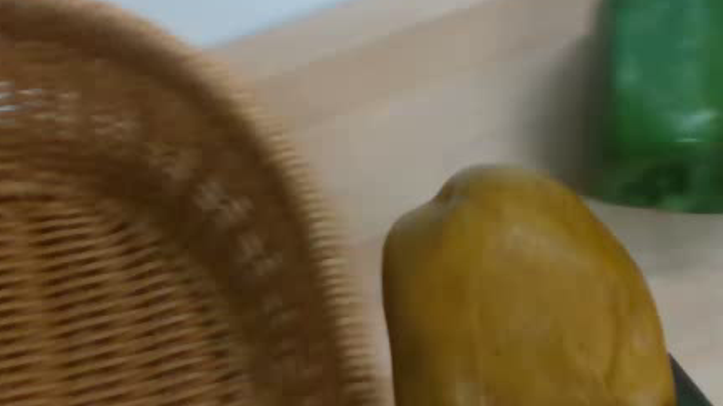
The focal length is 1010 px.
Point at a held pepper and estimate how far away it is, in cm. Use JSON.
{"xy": [536, 358], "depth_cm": 15.0}
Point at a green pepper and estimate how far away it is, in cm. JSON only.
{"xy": [705, 72], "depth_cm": 29.8}
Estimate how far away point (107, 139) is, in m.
0.352
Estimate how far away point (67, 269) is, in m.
0.356
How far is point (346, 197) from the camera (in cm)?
36.3
